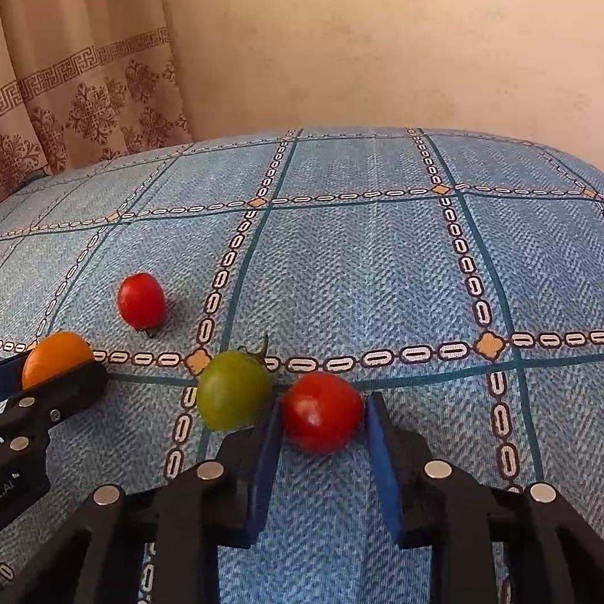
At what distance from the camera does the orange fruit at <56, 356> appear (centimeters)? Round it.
approximately 12 centimeters
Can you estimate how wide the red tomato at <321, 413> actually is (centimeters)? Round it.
approximately 3 centimeters
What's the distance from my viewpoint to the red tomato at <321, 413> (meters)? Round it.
approximately 0.11 meters
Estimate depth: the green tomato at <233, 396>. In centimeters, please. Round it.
approximately 11 centimeters
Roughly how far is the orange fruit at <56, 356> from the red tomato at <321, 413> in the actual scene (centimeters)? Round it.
approximately 12 centimeters
